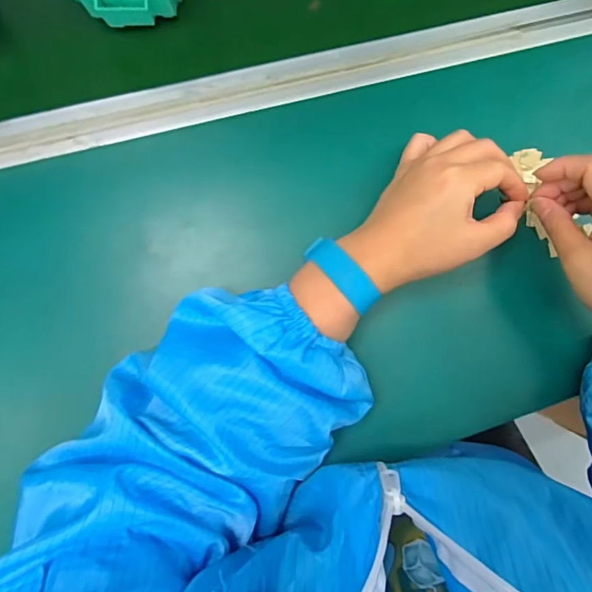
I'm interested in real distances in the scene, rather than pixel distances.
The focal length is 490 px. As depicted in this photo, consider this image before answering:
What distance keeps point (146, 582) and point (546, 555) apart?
0.21 metres

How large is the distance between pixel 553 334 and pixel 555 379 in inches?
1.50

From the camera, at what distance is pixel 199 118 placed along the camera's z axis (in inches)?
15.62

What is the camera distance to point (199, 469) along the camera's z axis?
11.84 inches

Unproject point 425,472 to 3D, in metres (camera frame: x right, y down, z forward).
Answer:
(0.080, 0.104, 0.288)

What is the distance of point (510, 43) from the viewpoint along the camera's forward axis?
1.259 ft

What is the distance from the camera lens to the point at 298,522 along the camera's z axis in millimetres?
351

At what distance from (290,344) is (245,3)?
0.29 metres

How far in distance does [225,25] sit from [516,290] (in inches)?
13.10

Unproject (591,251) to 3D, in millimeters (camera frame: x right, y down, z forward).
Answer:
(196, -30, 290)

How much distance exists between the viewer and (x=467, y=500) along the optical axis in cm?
26.9

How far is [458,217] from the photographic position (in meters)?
0.31

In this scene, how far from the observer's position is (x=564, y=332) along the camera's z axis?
0.39m

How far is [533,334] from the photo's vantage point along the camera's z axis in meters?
0.39

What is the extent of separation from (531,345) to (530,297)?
0.04 m

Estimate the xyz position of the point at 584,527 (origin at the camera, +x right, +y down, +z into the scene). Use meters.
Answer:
(0.159, 0.125, 0.250)

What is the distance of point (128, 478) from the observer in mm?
288
